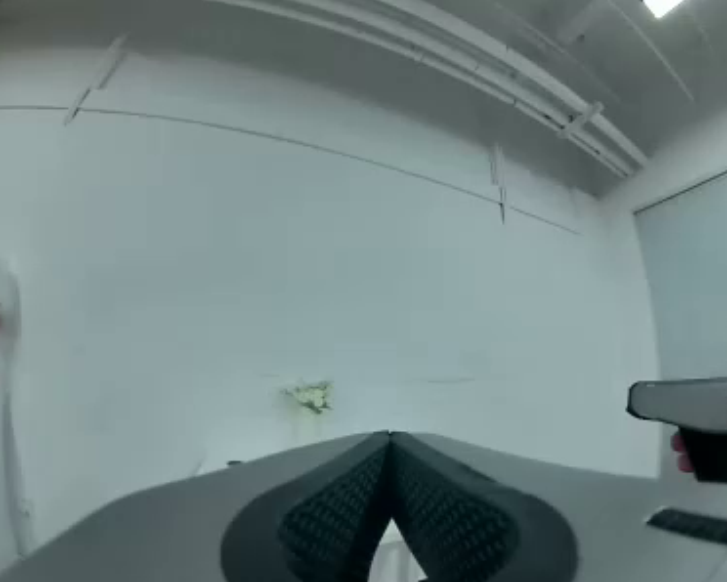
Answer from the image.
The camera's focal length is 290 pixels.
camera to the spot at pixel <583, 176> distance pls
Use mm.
2298 millimeters, roughly.
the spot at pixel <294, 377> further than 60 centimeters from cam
Yes.
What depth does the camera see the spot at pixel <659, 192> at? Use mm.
Estimated at 1706 millimeters.
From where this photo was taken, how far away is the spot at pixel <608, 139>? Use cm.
The spot at pixel <608, 139> sits about 174.9 centimeters away.
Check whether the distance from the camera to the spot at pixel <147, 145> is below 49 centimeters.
No.
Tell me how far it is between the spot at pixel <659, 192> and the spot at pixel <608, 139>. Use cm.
Straight line: 66.4 centimeters.
